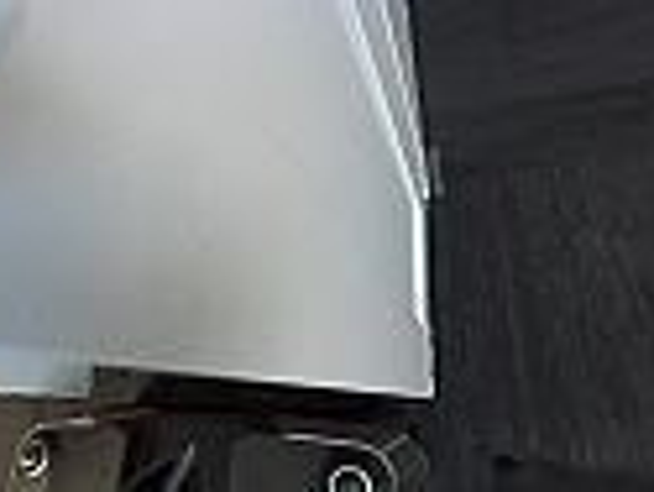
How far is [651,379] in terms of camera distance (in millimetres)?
774

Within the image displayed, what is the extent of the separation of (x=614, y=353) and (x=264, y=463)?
58.8cm

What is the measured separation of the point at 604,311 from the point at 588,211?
17.4cm

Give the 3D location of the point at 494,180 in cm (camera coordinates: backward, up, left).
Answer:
(-92.1, 12.5, -31.6)

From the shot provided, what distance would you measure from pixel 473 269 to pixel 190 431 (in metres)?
0.58

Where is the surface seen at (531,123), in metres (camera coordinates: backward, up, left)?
(-0.932, 0.236, -0.387)

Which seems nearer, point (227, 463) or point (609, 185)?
point (227, 463)

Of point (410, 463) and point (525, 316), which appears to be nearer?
point (410, 463)

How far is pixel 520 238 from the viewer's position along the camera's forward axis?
87.8cm

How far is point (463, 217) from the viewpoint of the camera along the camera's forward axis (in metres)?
0.92

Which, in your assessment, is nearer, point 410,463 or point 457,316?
point 410,463

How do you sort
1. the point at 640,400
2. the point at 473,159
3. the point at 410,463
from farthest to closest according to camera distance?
the point at 473,159 → the point at 640,400 → the point at 410,463

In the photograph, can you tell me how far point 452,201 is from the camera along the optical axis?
0.93m

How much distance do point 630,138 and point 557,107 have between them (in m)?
0.13

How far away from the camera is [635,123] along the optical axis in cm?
87.9

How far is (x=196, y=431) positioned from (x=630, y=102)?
0.95 metres

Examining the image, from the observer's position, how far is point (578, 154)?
890mm

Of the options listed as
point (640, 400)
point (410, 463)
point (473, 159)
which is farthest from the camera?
point (473, 159)

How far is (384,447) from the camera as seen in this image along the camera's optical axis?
611 millimetres

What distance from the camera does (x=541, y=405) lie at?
31.61 inches

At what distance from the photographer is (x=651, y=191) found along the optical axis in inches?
33.05

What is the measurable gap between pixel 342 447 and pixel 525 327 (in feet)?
1.36

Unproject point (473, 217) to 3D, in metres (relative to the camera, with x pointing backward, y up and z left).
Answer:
(-0.913, 0.055, -0.276)
